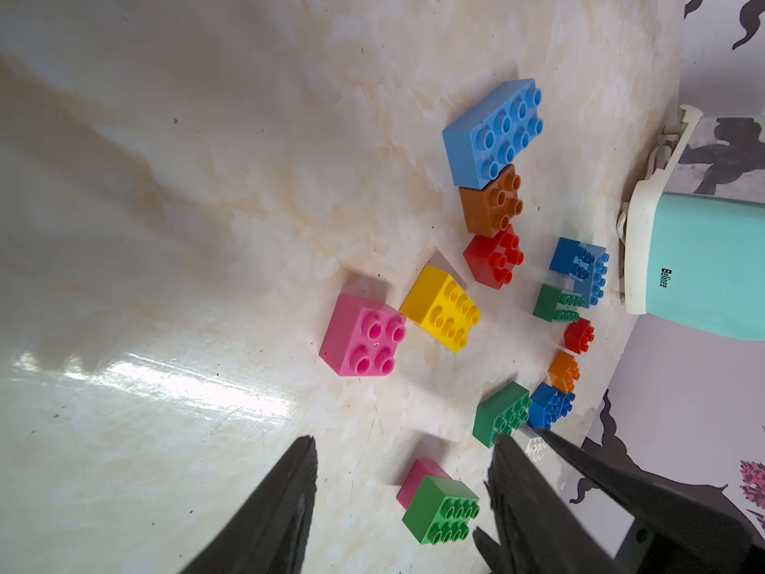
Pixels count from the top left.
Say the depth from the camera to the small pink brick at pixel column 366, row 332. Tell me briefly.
Close to 14.1 centimeters.
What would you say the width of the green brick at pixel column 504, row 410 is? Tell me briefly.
About 3.6 centimeters across.
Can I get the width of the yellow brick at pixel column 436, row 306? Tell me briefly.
Just about 3.0 centimeters.
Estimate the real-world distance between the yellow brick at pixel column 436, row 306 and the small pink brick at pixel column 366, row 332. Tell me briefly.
Around 5.2 centimeters.
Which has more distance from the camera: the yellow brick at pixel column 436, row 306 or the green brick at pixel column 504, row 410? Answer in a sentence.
The green brick is farther.
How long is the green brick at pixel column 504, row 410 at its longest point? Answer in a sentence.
I'd guess 6.7 centimeters.
